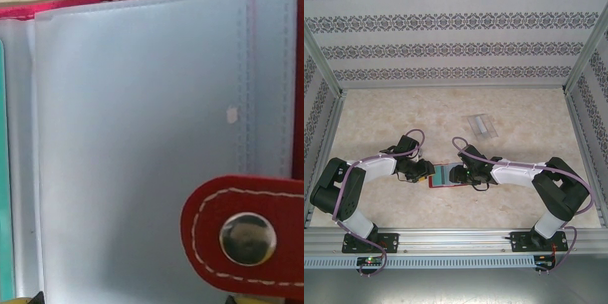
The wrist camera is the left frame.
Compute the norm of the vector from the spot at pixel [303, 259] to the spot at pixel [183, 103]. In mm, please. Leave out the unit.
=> 41
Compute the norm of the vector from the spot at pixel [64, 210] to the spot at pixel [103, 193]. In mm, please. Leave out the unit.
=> 14
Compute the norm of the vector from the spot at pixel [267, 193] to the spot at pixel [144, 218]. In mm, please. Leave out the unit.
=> 33
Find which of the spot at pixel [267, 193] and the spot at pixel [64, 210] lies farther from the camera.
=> spot at pixel [64, 210]
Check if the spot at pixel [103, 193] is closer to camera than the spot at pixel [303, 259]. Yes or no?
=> no
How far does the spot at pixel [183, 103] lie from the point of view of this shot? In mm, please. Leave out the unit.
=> 89
